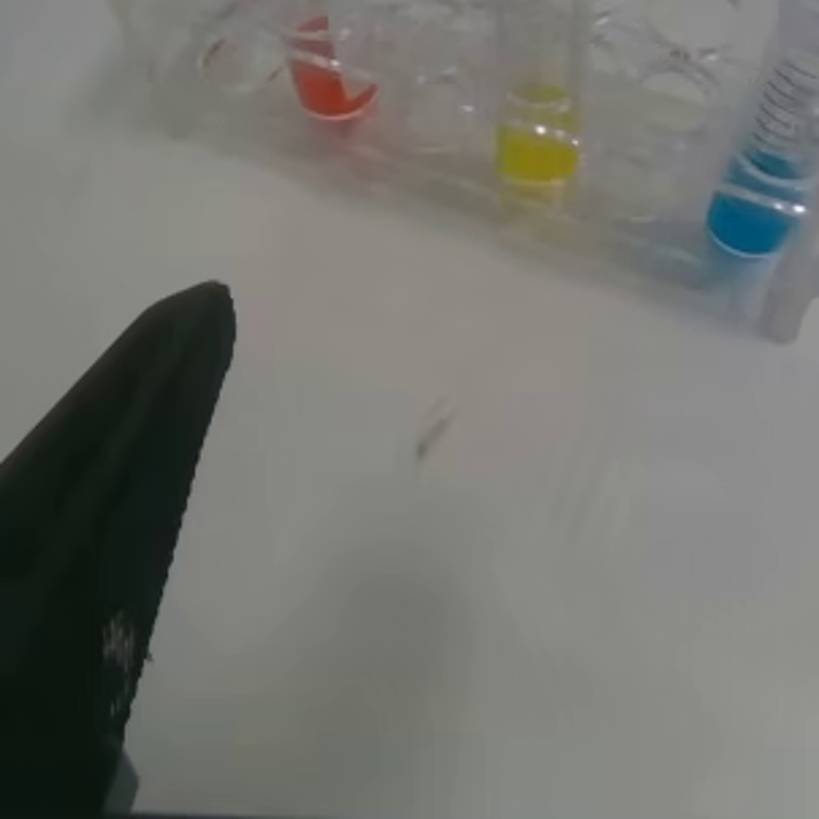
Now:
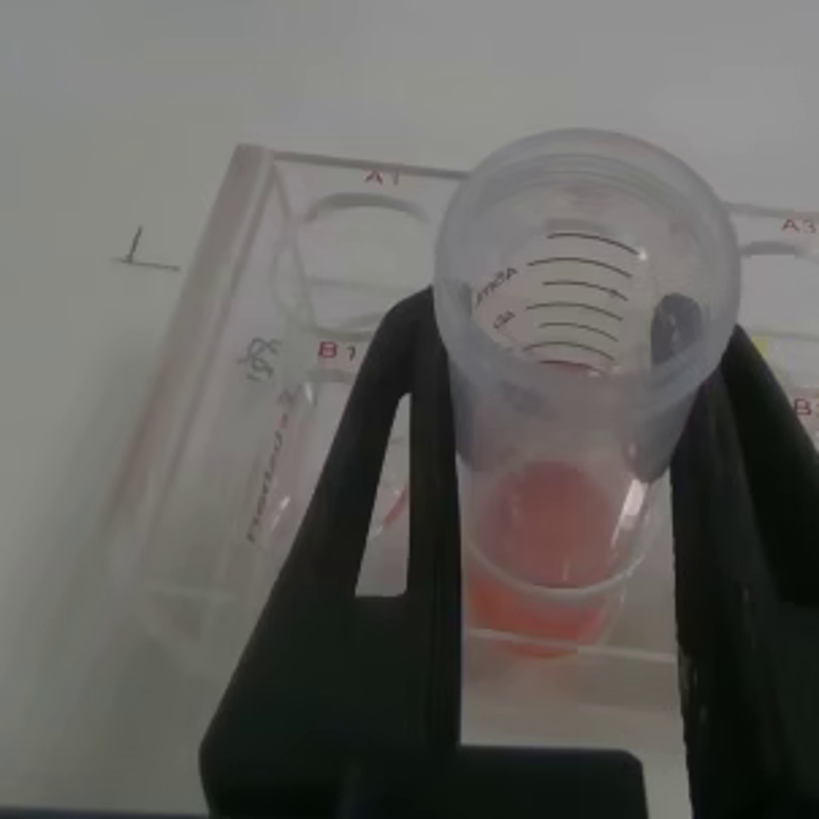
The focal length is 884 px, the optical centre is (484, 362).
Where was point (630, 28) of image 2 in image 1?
out of view
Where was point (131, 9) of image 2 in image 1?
out of view
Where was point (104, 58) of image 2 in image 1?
out of view
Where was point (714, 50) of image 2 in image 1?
out of view
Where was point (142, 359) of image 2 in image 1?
out of view
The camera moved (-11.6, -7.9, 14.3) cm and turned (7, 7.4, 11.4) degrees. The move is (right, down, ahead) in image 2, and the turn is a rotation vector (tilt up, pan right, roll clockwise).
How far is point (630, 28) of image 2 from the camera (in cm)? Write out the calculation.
Same point in image 1: out of view, so can't triangulate
Depth: about 28.5 cm
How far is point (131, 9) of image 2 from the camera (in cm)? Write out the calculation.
Same point in image 1: out of view, so can't triangulate
Depth: about 28.3 cm
